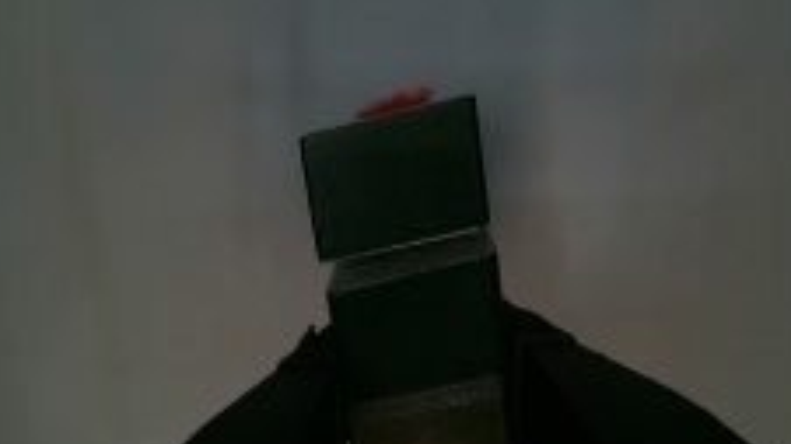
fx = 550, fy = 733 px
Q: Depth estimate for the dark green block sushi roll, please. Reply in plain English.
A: About 114 millimeters.
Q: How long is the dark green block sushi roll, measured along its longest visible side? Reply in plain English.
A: Around 37 millimeters, longest side.
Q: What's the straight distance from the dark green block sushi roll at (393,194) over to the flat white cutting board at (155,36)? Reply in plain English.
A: Roughly 99 millimeters.
